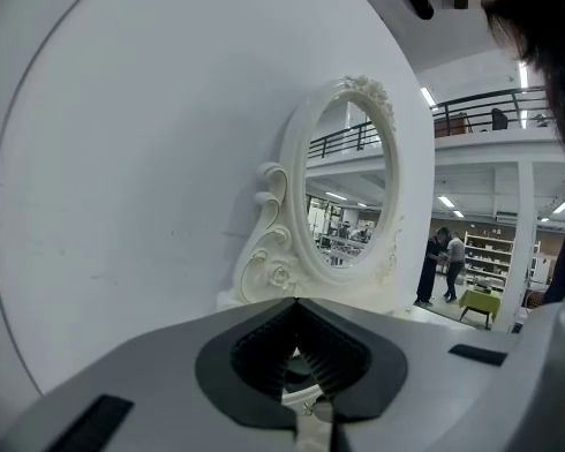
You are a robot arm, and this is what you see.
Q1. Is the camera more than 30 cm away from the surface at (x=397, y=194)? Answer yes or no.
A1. yes

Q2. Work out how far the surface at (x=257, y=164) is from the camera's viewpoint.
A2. 38.5 cm.

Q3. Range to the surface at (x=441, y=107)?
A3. 206.4 cm, roughly.

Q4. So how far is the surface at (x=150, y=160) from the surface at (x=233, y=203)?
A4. Roughly 19.3 cm.

